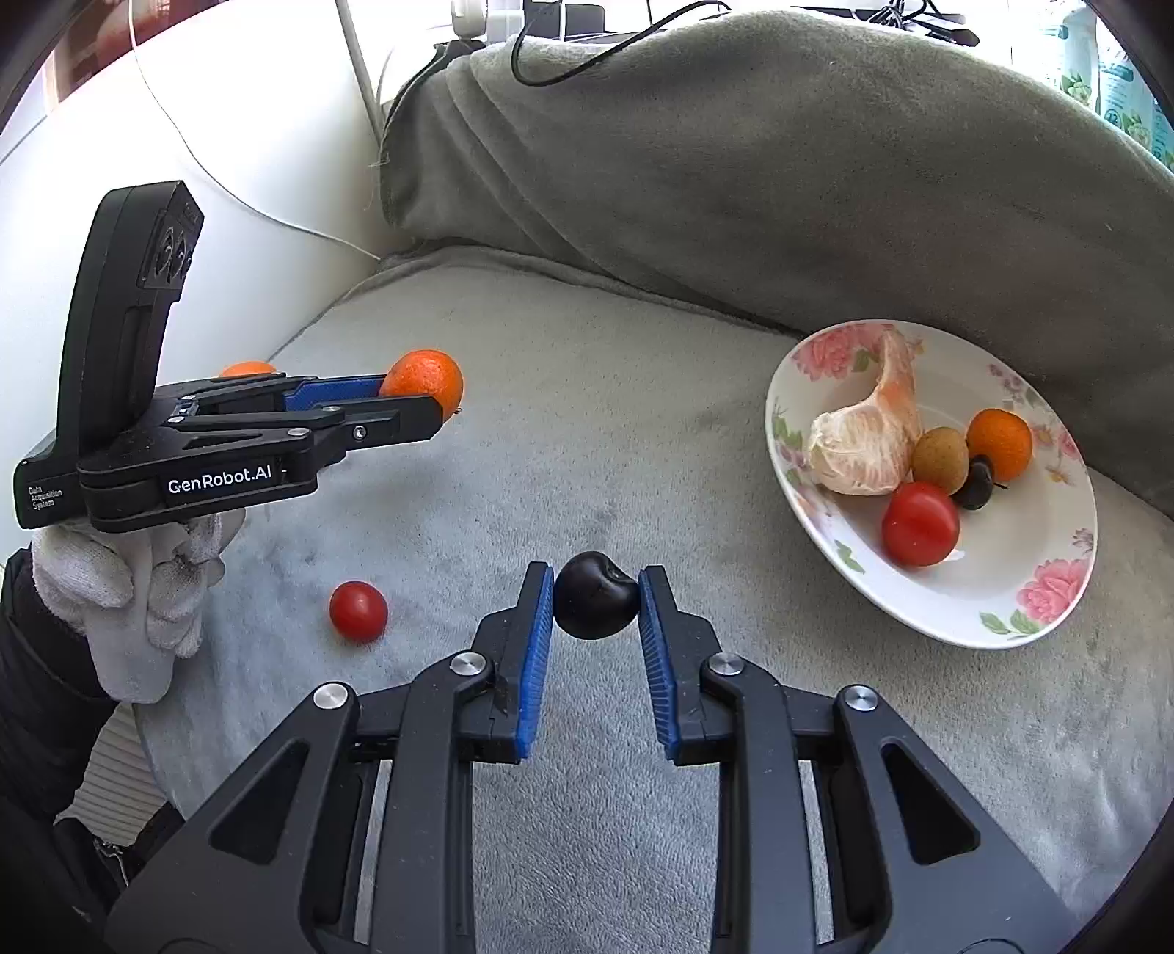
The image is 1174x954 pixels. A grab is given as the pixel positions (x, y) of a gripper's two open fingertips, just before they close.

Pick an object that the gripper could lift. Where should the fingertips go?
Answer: [[336, 660], [395, 574]]

